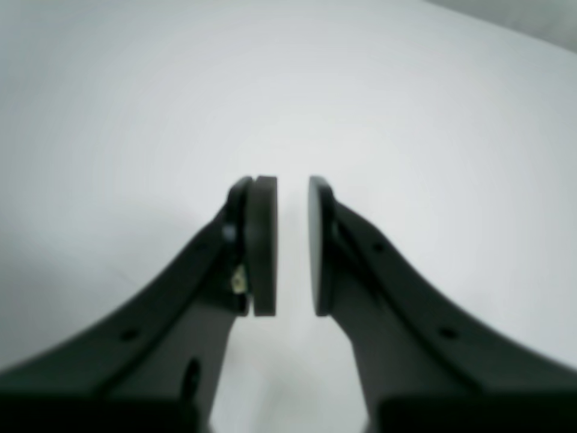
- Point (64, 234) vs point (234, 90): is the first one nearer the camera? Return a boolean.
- true
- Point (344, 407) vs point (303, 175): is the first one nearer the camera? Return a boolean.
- true
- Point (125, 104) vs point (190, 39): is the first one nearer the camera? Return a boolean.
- true
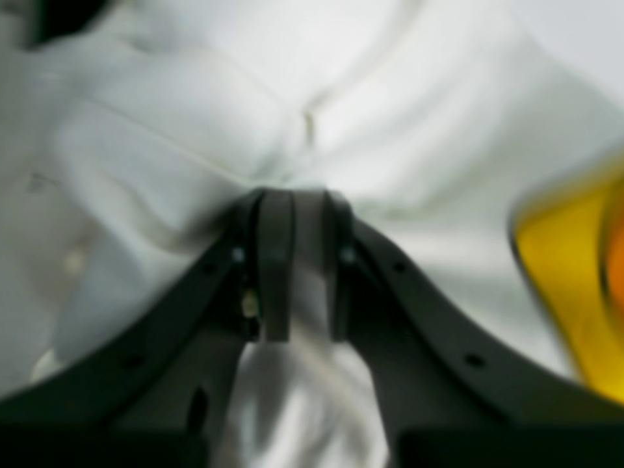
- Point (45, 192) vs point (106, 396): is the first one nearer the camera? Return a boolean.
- false
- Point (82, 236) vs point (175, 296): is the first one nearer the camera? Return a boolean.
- false
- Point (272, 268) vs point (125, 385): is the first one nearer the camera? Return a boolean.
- false
